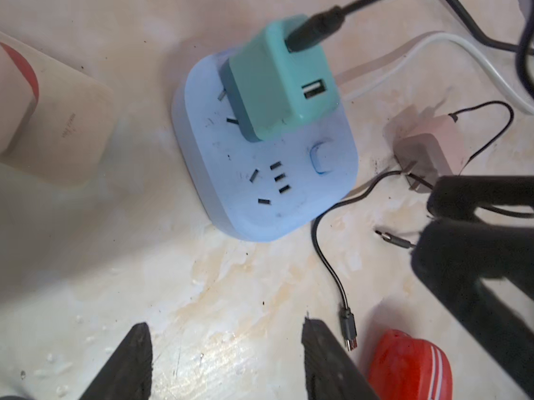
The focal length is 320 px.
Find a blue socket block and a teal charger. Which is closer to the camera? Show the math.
Blue socket block: pixel (256, 199), depth ≈ 16.3 cm
Teal charger: pixel (281, 82), depth ≈ 12.2 cm
Compare the depths: 12.2 < 16.3
Closer to the camera: teal charger
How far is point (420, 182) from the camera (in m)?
0.247
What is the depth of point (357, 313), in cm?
21.9
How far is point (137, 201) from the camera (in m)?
0.169
